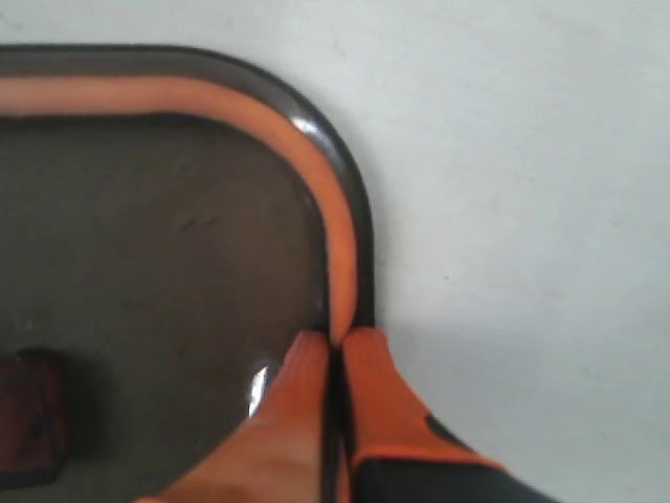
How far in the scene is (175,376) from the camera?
0.395 feet

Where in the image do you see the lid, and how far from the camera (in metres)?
(158,210), 0.111 metres

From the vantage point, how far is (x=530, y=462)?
0.151 m

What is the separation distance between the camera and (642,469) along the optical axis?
15.8 cm

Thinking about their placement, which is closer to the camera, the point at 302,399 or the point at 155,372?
the point at 302,399

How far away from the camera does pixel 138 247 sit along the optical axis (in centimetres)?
11.2

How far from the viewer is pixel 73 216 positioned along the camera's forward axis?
0.360ft

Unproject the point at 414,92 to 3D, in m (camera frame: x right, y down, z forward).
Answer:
(0.018, -0.031, 0.116)

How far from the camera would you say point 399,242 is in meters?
0.127

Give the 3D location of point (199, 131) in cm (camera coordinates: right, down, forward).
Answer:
(-2.8, -2.1, 10.8)

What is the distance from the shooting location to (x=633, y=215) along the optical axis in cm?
13.2

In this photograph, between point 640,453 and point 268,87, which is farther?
point 640,453

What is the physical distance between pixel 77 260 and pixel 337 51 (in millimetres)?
72

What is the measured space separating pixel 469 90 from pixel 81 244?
92 mm

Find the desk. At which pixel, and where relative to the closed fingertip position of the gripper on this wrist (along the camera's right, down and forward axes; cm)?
(523,157), offset (4.4, -5.1, 0.5)

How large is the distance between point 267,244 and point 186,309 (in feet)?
0.078

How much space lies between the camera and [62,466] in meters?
0.119

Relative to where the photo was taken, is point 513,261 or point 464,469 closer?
point 464,469

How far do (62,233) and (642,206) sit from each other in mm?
137
